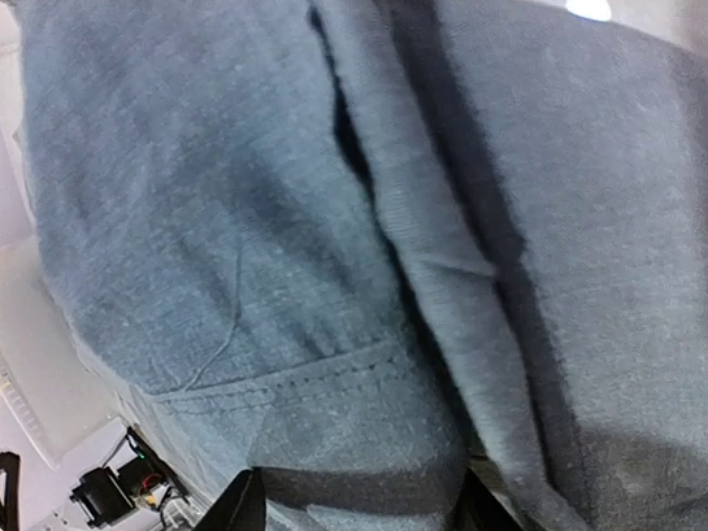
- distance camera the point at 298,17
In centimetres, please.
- 5.6 centimetres
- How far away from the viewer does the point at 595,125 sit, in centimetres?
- 5.3 centimetres
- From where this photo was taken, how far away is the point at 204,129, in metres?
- 0.069 metres
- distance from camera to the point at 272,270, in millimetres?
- 72 millimetres
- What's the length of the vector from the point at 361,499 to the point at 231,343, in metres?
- 0.041 metres
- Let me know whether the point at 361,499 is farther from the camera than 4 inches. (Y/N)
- N
